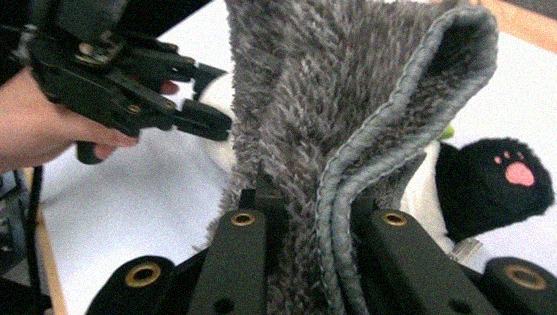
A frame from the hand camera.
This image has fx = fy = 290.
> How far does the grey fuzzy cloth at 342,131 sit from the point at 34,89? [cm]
roughly 20.2cm
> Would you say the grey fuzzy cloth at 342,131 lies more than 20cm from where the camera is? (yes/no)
no
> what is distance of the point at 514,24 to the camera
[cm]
roughly 30.0cm
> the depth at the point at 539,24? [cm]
roughly 29.4cm
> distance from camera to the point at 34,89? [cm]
roughly 18.2cm
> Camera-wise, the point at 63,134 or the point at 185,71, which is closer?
the point at 63,134
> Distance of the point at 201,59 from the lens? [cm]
roughly 38.1cm
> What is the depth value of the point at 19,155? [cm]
roughly 20.6cm
